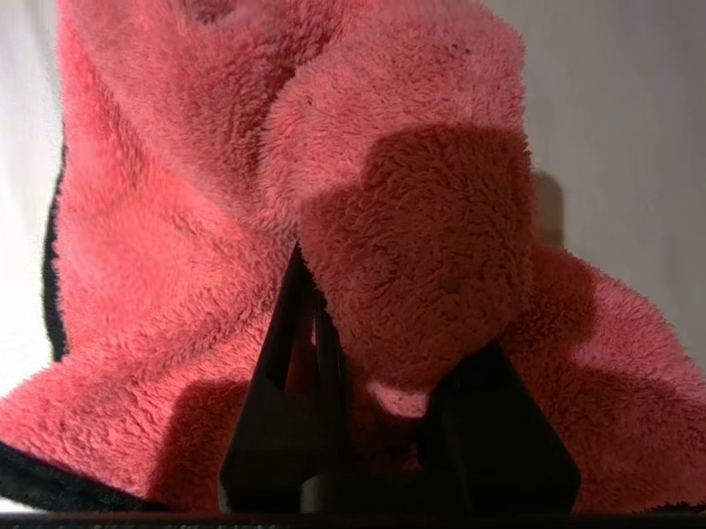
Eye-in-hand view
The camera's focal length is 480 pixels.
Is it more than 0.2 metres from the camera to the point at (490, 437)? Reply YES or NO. NO
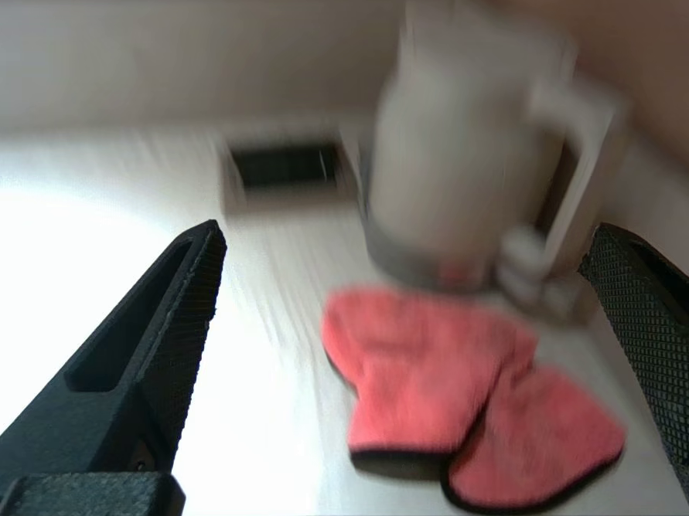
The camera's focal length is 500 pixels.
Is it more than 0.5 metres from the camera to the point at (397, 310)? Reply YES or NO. NO
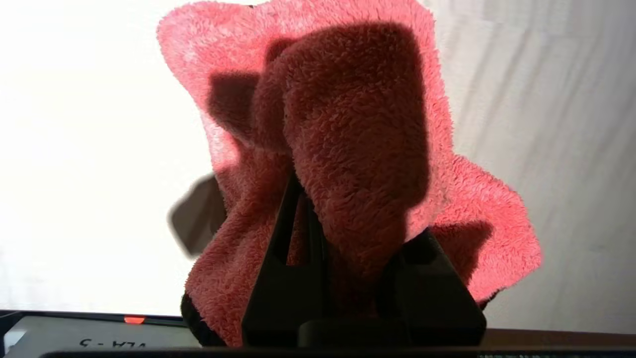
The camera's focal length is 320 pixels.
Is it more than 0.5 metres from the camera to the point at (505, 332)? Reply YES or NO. NO
